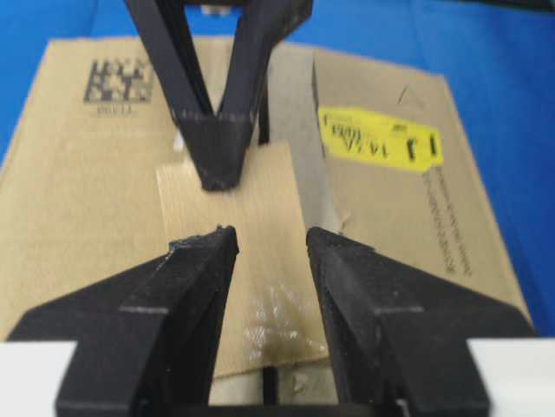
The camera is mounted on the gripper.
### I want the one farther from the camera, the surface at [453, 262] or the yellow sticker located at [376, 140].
the yellow sticker located at [376, 140]

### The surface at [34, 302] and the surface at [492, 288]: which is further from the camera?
the surface at [492, 288]

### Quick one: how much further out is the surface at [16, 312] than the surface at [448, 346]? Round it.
10 centimetres

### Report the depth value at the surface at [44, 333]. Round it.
9 centimetres

